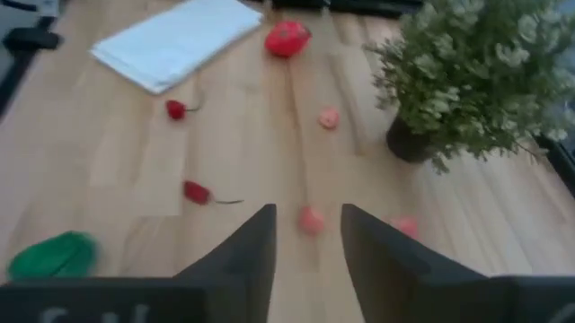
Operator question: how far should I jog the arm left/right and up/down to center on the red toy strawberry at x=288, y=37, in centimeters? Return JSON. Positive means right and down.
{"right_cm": -0.4, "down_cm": -7.9}

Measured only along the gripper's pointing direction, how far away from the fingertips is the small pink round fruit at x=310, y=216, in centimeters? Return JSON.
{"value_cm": 18.3}

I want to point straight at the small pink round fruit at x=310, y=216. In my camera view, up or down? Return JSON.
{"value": "down"}

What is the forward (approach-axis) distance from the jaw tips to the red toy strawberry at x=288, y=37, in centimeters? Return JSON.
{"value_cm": 37.4}

